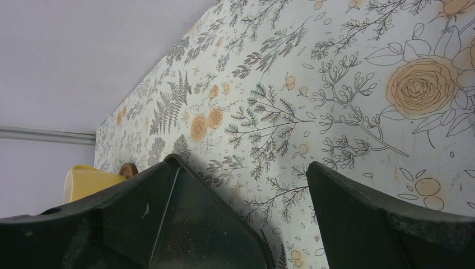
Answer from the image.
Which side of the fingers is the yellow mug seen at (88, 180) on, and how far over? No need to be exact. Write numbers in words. two hundred eighty millimetres left
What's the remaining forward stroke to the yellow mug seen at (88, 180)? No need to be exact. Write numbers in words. one hundred forty-one millimetres
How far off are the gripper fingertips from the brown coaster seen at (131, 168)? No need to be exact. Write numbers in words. four hundred fifteen millimetres
